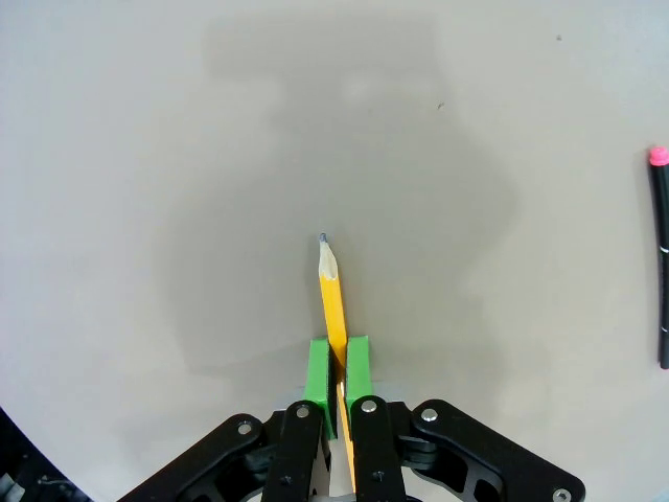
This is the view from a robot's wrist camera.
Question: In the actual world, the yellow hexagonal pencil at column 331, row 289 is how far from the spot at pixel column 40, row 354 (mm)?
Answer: It comes to 184 mm.

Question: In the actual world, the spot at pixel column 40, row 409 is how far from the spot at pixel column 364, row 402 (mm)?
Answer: It comes to 241 mm.

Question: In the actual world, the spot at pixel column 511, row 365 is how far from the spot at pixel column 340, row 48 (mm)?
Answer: It comes to 154 mm.

